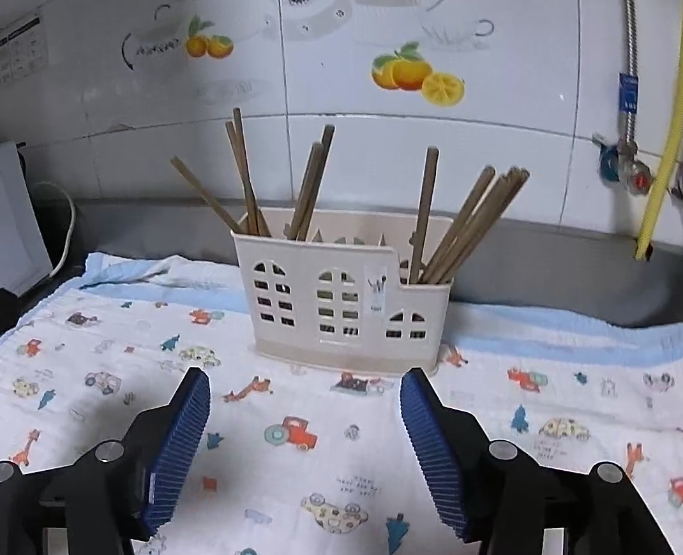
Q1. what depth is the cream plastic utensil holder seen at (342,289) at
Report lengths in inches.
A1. 13.2

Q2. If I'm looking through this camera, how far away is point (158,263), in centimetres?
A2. 51.6

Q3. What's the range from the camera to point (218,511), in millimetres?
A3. 250

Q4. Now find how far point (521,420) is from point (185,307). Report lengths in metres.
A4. 0.408

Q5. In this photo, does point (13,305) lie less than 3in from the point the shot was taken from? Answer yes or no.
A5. No.

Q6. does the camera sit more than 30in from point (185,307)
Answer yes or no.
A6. No.

